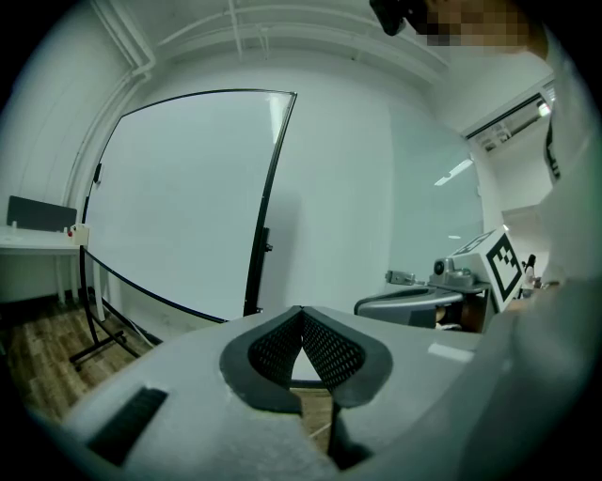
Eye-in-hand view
The 3D distance between the point at (396, 302) and the point at (273, 197) comes to 830mm.
In camera coordinates, the point at (297, 205) has a depth of 838mm.
Of the point at (273, 197) and the point at (396, 302), the one farther from the camera is the point at (273, 197).
